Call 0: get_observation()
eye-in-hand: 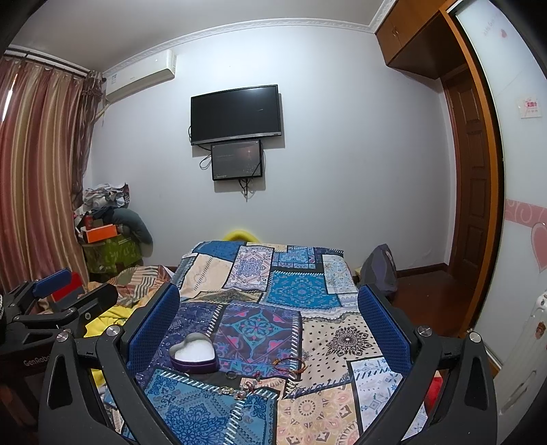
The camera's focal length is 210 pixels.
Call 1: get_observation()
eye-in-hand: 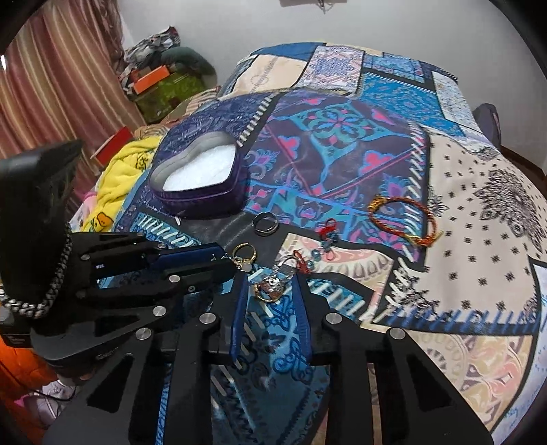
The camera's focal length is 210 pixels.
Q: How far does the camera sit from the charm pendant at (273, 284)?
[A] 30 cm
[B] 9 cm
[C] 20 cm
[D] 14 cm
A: D
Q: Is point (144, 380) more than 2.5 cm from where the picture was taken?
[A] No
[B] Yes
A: B
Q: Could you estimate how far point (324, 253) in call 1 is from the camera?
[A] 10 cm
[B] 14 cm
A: B
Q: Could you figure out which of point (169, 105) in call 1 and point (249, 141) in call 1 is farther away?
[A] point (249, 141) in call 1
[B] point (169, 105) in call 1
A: B
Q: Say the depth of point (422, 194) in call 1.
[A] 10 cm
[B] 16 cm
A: B
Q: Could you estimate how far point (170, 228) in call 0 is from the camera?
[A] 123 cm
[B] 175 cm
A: B
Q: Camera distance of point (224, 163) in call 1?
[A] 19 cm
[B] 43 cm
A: A
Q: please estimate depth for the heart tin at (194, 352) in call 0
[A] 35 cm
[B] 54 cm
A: A
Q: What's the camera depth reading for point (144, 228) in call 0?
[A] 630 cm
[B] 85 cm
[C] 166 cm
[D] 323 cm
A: C
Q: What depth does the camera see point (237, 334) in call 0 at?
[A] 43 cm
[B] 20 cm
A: A
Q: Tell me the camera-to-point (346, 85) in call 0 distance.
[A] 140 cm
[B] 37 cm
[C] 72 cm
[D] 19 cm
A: A
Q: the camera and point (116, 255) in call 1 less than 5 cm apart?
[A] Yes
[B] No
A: B
